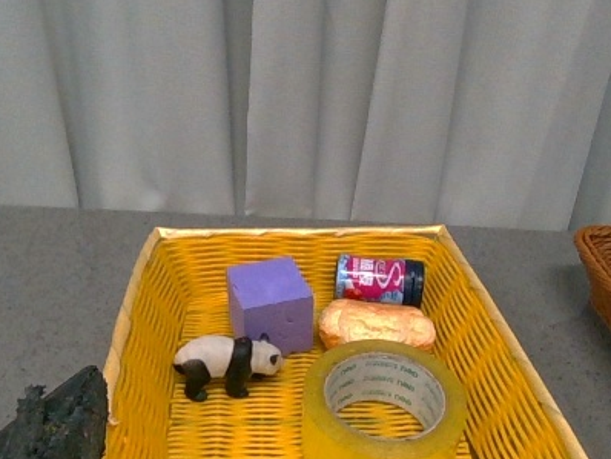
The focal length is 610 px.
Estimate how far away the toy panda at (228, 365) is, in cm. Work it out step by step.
Actual span: about 7.8 cm
Endpoints: (177, 371), (281, 360)
Span in pixels = sqrt((281 - 177)^2 + (371 - 360)^2) = 105 px
Depth = focal length * actual span / span in pixels = 610 * 7.8 / 105 = 45.3 cm
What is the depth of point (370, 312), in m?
0.48
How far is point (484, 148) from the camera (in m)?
0.69
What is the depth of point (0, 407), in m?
0.46
